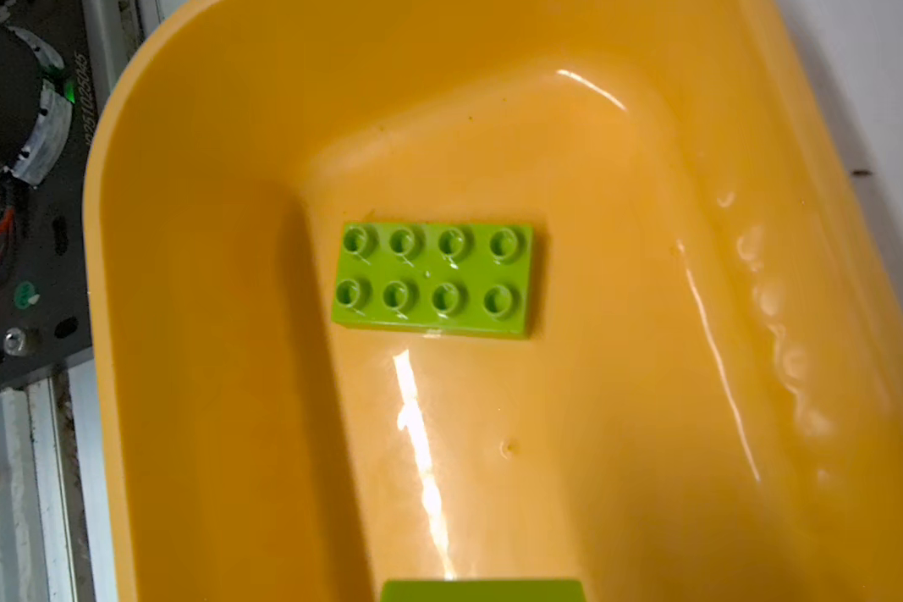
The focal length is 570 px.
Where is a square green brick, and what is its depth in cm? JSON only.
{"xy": [424, 278], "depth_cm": 17.7}
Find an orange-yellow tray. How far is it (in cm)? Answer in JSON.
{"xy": [508, 52], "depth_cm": 17.7}
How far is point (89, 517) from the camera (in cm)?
20.9
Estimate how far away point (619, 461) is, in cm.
16.5
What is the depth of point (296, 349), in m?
0.185
